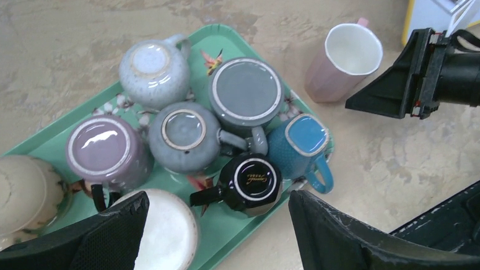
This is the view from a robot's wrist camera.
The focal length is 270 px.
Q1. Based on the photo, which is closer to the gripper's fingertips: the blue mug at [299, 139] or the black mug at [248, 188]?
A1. The black mug

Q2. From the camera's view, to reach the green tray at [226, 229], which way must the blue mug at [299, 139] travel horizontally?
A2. Left

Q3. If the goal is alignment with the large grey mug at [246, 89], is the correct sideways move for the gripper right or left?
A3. Right

